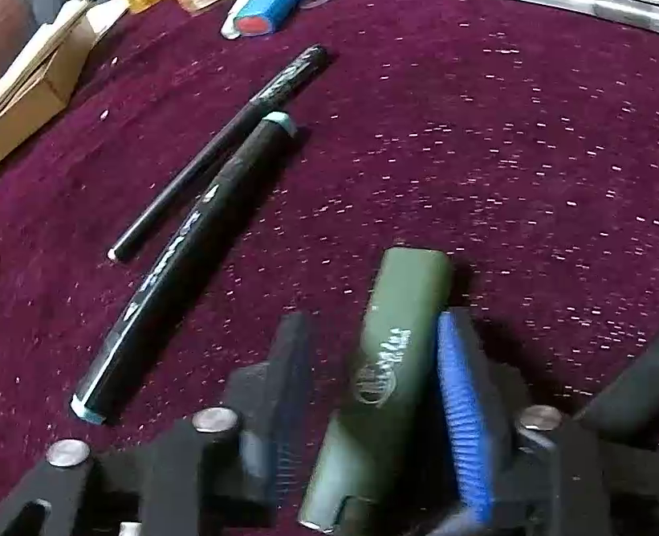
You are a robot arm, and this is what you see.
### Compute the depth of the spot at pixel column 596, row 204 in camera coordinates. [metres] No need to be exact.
0.13m.

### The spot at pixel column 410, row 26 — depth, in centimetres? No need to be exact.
21cm.

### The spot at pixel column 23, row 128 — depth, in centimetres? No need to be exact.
39cm.

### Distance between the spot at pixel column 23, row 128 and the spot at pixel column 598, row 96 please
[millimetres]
458mm.

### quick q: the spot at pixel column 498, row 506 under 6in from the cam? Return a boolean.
True

